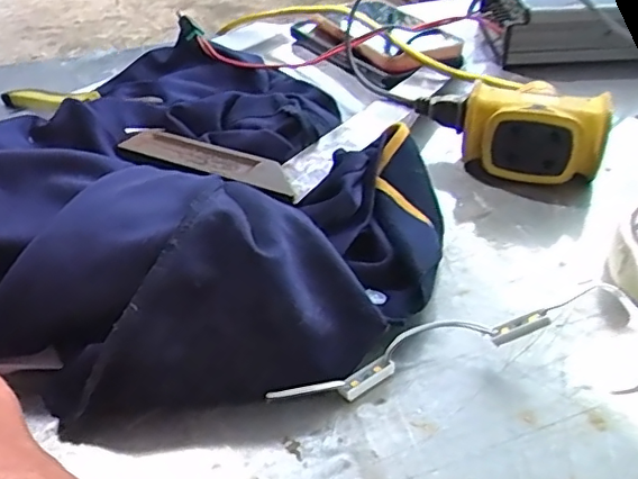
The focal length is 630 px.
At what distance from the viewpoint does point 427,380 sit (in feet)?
0.87

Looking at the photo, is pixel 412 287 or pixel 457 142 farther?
pixel 457 142

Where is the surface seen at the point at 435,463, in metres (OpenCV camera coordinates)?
(0.043, 0.083, 0.233)

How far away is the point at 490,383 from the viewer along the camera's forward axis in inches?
10.38

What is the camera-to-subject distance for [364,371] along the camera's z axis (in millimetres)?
265

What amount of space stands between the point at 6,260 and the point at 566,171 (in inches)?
11.88

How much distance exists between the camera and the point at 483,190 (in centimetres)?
38.5

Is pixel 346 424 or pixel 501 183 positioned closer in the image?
pixel 346 424

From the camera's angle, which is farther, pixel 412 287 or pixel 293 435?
pixel 412 287

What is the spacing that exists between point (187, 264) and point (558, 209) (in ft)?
0.73

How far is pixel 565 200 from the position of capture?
368mm

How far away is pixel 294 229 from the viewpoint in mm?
268

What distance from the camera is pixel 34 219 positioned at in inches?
10.99

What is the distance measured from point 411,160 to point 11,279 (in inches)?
7.89

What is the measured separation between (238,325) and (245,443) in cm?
4.5

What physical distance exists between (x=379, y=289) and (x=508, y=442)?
85mm

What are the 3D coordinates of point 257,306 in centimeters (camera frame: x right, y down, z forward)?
(-2.4, 2.6, 24.4)

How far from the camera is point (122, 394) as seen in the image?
0.24 m

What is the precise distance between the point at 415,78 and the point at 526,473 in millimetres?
319

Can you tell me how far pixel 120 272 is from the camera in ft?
0.81

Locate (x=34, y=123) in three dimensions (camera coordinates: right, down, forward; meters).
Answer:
(-0.159, -0.065, 0.352)

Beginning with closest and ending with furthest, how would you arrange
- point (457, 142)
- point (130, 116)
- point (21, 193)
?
point (21, 193) < point (130, 116) < point (457, 142)

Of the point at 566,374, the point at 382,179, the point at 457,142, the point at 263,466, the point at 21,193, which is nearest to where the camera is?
the point at 263,466
